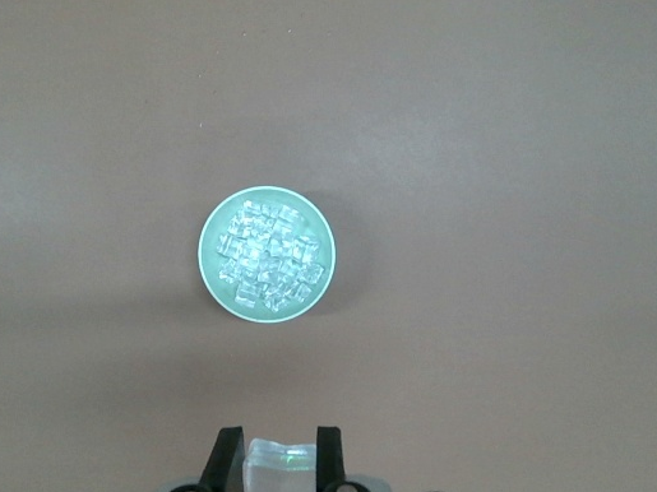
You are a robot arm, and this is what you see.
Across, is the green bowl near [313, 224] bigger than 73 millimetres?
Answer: yes
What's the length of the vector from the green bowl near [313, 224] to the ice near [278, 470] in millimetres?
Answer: 369 millimetres
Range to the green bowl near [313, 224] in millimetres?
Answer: 507 millimetres
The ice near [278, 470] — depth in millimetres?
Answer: 157 millimetres
